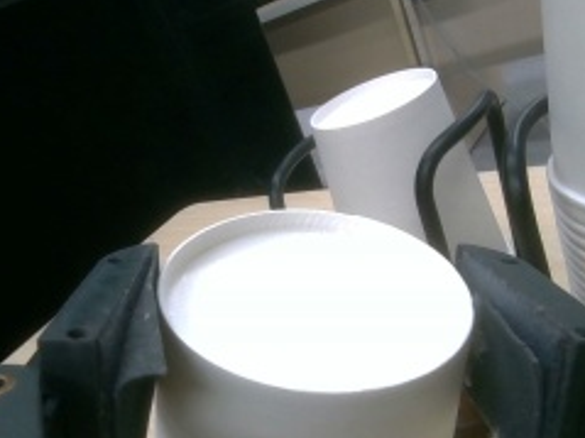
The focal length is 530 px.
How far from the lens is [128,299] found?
79mm

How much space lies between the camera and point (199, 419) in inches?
3.03

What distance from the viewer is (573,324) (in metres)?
0.074

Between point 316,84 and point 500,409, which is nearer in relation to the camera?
point 500,409

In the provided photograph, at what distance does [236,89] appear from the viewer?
4.868 feet

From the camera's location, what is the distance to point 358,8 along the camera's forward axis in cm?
175.3

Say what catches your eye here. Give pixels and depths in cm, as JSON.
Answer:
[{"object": "cup", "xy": [314, 368], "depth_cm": 7.4}]

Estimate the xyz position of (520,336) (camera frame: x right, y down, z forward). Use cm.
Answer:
(3.4, 1.8, 8.1)

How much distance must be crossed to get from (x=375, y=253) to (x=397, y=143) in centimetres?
10.7

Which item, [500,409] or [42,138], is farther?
[42,138]

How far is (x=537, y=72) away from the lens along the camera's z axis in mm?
1632

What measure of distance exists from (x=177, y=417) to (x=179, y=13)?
145.4 centimetres

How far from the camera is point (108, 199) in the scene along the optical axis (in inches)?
61.17

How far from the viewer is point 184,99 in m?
1.469

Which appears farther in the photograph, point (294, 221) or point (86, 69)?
point (86, 69)

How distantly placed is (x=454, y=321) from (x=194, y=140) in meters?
1.506

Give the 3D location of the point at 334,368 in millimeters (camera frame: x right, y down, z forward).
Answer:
(6, 21, 75)

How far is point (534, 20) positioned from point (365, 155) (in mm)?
1551
